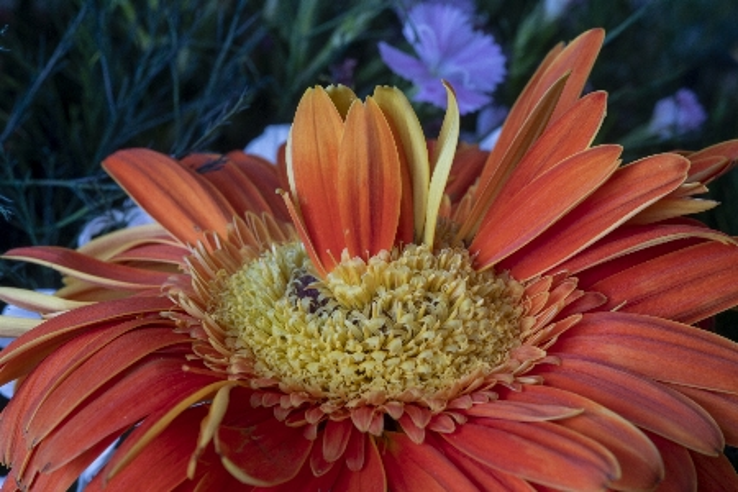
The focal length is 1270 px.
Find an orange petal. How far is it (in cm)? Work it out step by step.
Location: (601, 214)
Endpoints: (512, 273), (683, 158)
Span in the image = √((683 - 512)² + (273 - 158)²) = 206 px
Physical span ≈ 2.3 cm
Depth = focal length · physical span / span in the image = 1270 · 2.3 / 206 = 14.2 cm
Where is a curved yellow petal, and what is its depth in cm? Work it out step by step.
Location: (441, 164)
Endpoints: (428, 245), (450, 86)
Span in the image = √((450 - 428)² + (245 - 86)²) = 161 px
Physical span ≈ 1.8 cm
Depth = focal length · physical span / span in the image = 1270 · 1.8 / 161 = 14.2 cm
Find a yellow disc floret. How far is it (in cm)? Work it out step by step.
Location: (371, 322)
Endpoints: (214, 318), (519, 322)
Span in the image = √((519 - 214)² + (322 - 318)²) = 305 px
Physical span ≈ 3.5 cm
Depth = focal length · physical span / span in the image = 1270 · 3.5 / 305 = 14.6 cm
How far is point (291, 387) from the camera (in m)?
0.14
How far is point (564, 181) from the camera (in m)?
0.14
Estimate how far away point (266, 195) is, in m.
0.17
